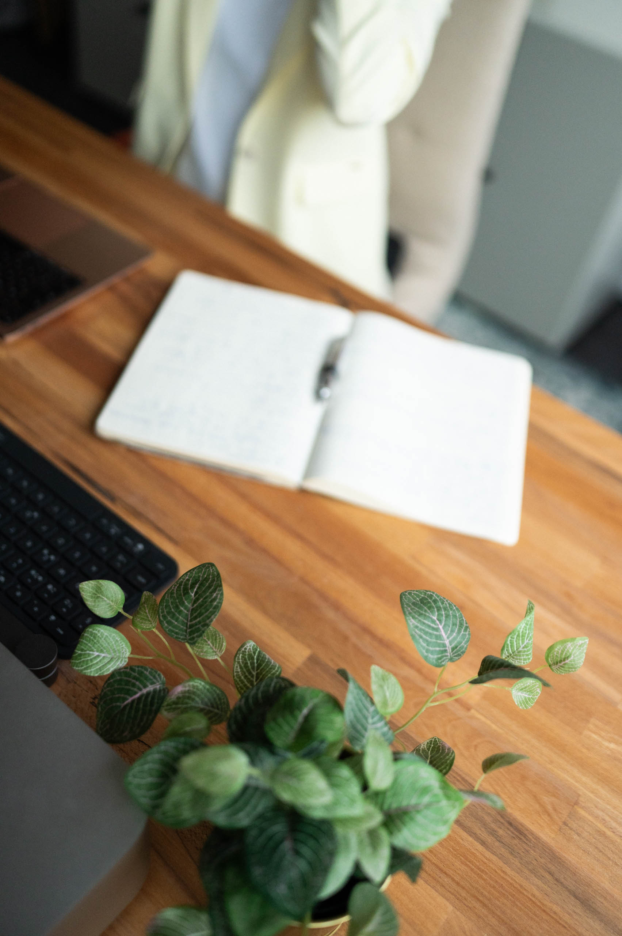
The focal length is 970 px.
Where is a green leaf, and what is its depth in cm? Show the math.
Pixel: (289, 858)
Opposite edges: (282, 809), (297, 919)
Apparent size = sqrt((297 - 282)^2 + (919 - 809)^2) = 111 px
True size: about 4.8 cm
Distance = focal length * true size / apparent size = 970 * 4.8 / 111 = 41.9 cm
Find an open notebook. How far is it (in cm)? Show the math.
Pixel: (350, 439)
Opposite edges: (133, 357), (522, 454)
Apparent size = sqrt((522 - 133)^2 + (454 - 357)^2) = 401 px
True size: about 30.1 cm
Distance = focal length * true size / apparent size = 970 * 30.1 / 401 = 72.8 cm
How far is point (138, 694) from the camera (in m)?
0.489
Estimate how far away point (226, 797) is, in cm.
42.2
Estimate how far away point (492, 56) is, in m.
0.995
